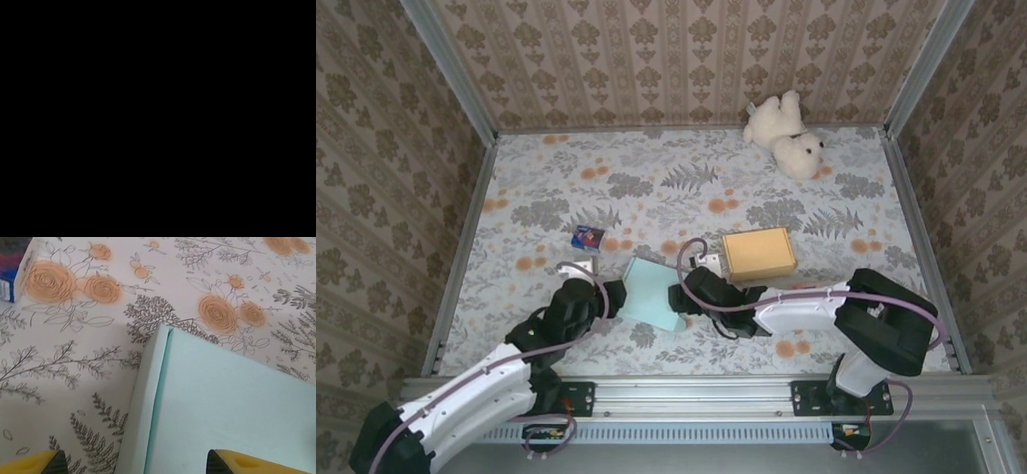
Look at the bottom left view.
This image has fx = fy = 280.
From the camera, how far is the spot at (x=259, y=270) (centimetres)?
32.1
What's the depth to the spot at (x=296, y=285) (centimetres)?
33.8
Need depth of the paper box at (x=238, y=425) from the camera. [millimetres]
164
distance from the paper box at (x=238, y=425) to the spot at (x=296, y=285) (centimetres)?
23.8
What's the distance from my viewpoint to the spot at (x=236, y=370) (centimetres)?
18.1
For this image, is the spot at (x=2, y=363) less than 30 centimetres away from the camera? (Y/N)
Y.
